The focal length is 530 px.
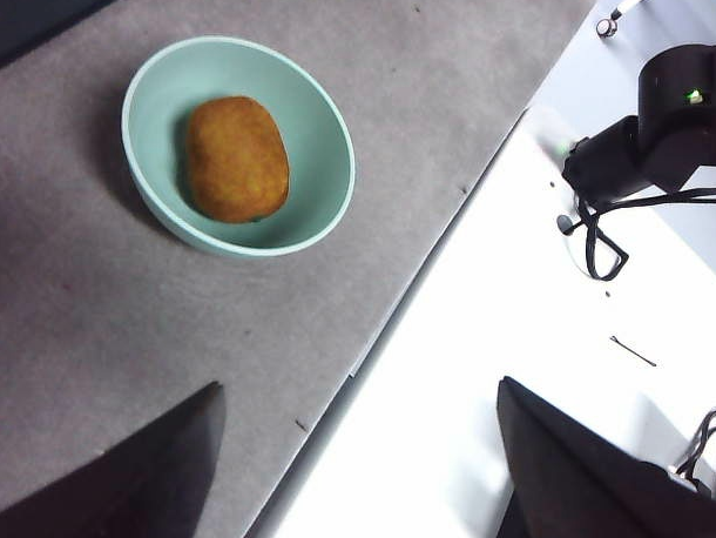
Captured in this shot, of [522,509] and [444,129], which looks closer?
[522,509]

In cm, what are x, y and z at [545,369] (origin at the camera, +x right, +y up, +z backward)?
(14.1, -7.6, -40.2)

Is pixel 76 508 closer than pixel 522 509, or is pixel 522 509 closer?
pixel 76 508

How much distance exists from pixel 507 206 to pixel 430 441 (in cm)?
20.1

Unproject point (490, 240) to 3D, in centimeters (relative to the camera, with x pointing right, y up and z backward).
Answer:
(10.2, 2.2, -41.2)

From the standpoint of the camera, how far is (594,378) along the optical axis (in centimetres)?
42.4

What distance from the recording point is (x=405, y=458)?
1.068ft

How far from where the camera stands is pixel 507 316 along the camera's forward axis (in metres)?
0.399

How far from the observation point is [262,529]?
0.277 meters

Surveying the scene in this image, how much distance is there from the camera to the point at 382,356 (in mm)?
338

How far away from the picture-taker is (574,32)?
55.4 centimetres

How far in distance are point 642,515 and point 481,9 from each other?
0.504 meters

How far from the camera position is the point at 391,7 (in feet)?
1.419

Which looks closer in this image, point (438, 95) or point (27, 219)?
point (27, 219)

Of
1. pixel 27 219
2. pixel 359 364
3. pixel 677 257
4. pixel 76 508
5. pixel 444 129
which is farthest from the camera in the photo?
pixel 677 257

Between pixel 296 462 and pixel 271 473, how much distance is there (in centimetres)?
1.6

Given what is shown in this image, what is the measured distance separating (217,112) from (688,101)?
0.300 metres

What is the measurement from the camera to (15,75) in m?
0.280

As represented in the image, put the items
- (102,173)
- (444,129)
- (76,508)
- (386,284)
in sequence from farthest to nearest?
(444,129), (386,284), (102,173), (76,508)

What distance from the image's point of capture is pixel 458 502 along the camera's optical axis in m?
0.335

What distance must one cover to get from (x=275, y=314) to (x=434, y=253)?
13.4 centimetres

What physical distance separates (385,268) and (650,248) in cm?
30.3

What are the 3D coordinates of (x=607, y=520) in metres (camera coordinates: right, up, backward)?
(0.036, -0.036, -0.077)
